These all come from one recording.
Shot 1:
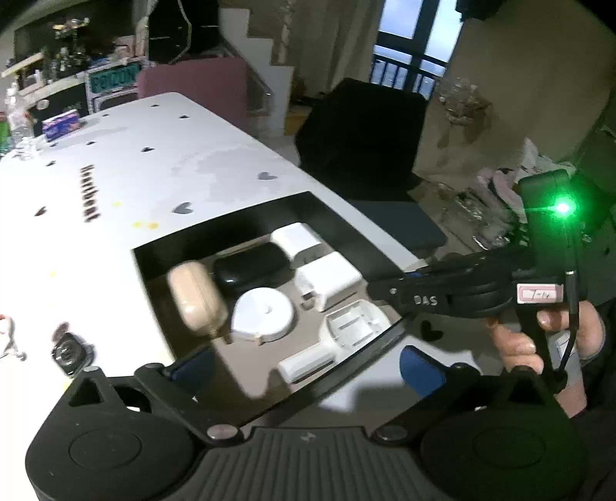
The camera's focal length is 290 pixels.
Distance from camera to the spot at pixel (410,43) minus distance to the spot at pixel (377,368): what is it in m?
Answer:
1.492
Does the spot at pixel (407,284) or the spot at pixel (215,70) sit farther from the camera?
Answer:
spot at pixel (215,70)
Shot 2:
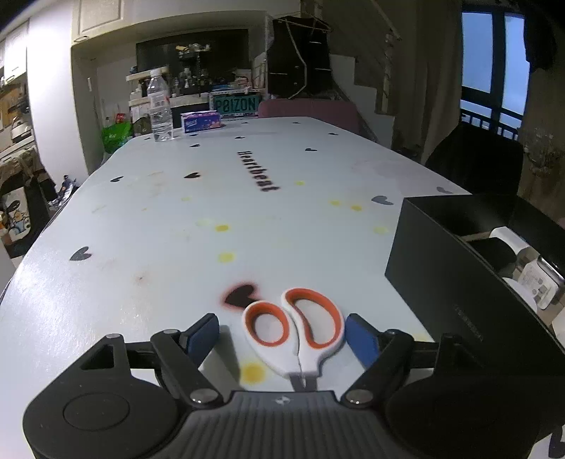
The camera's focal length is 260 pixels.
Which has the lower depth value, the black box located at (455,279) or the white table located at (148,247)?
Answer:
black box
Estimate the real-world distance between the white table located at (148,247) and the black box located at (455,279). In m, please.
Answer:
0.255
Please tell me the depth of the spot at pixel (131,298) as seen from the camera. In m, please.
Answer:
0.180
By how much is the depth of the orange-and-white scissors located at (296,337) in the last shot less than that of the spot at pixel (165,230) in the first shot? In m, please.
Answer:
0.180
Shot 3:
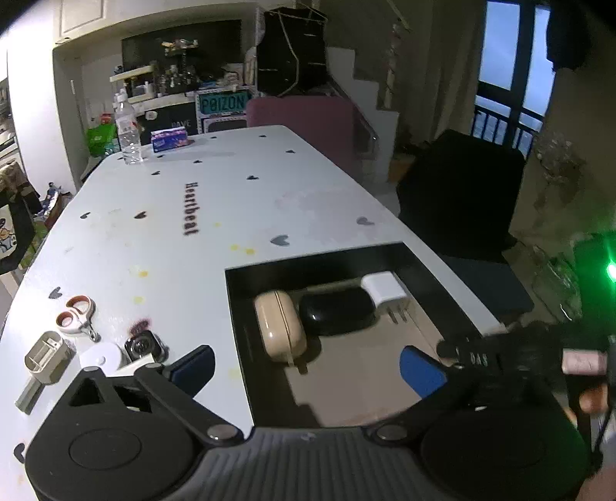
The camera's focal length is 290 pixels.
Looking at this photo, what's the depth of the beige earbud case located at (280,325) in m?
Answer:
0.247
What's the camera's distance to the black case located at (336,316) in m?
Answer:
0.282
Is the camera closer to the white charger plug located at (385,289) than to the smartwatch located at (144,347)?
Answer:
No.
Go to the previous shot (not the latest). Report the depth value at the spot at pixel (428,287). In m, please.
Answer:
0.152
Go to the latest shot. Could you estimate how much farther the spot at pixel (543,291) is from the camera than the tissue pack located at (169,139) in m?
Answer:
0.635
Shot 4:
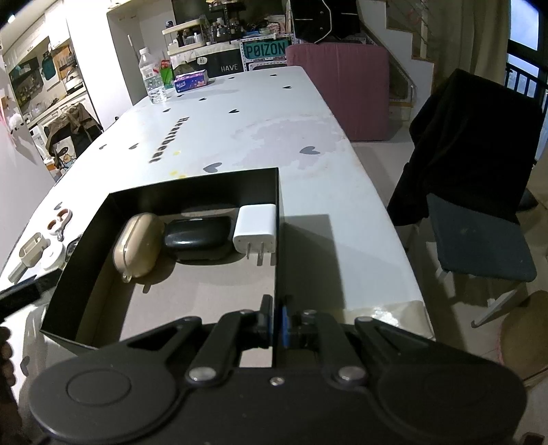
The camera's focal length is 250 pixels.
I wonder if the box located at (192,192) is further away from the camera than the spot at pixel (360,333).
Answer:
Yes.
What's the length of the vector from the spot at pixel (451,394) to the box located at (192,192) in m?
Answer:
0.258
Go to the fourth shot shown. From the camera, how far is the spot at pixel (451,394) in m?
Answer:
0.041
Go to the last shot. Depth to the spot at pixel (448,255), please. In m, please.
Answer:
0.588
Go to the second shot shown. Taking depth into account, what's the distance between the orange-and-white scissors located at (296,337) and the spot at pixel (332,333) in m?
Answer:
0.025
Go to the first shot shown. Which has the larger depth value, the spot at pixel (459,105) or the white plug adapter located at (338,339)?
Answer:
spot at pixel (459,105)
